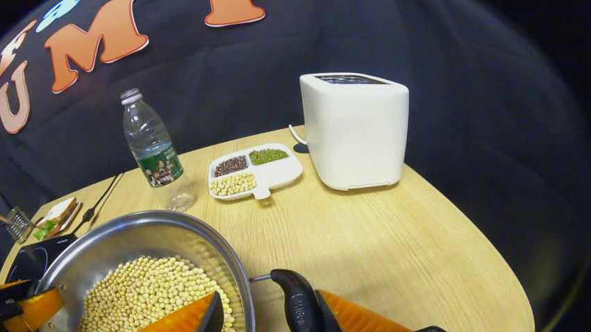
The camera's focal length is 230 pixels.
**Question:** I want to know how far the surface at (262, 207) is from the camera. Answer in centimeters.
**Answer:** 29.6 centimeters

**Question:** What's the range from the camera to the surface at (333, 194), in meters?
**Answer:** 0.308 meters

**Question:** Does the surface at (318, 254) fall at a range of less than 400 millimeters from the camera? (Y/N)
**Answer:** Y

